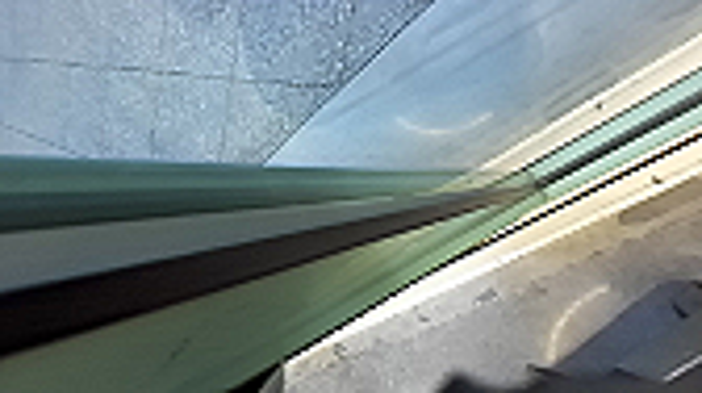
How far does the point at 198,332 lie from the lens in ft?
0.524

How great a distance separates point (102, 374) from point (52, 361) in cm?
2.6

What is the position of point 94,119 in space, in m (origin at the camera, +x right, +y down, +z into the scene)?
(-0.953, -0.290, 1.407)

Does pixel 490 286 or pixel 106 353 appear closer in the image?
pixel 106 353

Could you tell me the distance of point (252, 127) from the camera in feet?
3.944

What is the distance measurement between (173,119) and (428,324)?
108.8 cm

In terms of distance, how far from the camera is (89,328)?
0.113 m

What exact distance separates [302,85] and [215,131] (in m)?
0.366

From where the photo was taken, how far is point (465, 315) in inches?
44.29

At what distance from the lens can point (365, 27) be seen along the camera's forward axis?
0.991 m

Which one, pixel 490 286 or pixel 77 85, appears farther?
pixel 77 85

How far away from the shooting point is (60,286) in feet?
0.362

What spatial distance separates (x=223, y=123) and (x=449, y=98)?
716 millimetres

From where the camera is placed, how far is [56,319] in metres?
0.105

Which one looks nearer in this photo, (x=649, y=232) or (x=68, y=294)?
(x=68, y=294)

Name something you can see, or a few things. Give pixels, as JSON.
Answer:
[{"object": "pale threshold", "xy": [407, 294]}]

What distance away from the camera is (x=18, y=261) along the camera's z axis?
0.361ft

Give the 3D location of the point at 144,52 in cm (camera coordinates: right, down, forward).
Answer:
(-67.9, -47.9, 124.8)
